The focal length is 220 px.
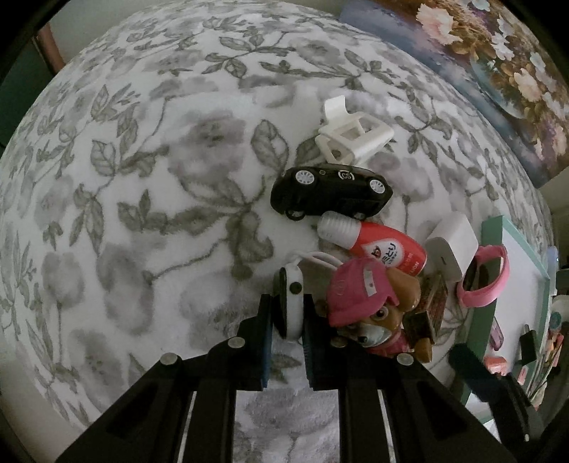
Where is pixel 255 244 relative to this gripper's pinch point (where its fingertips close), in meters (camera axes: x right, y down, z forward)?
(-0.017, -0.035, 0.000)

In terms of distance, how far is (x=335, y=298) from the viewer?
0.274 ft

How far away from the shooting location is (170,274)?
0.395ft

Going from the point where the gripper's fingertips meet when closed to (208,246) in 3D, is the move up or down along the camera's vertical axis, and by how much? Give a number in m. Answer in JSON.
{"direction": "up", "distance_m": 0.033}

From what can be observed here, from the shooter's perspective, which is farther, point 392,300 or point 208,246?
point 208,246

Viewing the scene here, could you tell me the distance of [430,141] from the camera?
0.559ft

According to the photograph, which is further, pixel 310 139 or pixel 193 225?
pixel 310 139

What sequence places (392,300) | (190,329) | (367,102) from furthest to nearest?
1. (367,102)
2. (190,329)
3. (392,300)

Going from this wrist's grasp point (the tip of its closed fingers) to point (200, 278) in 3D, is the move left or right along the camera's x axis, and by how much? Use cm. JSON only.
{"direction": "left", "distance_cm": 5.0}

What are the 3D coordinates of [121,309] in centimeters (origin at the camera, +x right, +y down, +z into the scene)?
(-10.7, 4.3, 11.1)

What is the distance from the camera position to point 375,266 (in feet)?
0.282

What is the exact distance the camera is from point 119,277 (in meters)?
0.114

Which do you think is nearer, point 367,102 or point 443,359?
point 443,359

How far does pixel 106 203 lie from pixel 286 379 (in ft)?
0.576

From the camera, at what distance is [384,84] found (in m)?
0.179

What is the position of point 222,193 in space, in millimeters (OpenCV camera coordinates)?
(-39, -33, 133)

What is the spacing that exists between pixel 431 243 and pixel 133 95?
0.297 meters

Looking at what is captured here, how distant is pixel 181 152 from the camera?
0.440ft

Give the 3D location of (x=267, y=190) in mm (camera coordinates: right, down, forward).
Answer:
(-10, -35, 138)

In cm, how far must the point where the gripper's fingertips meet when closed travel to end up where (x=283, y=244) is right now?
3.5

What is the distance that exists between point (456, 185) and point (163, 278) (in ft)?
0.883

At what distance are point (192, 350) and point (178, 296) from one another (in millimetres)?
34

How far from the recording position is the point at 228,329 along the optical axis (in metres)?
0.120

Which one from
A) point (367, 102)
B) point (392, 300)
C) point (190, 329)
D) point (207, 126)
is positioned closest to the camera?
point (392, 300)

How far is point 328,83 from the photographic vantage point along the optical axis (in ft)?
0.542

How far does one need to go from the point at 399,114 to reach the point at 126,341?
30.3 cm

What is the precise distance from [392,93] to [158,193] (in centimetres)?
25.1
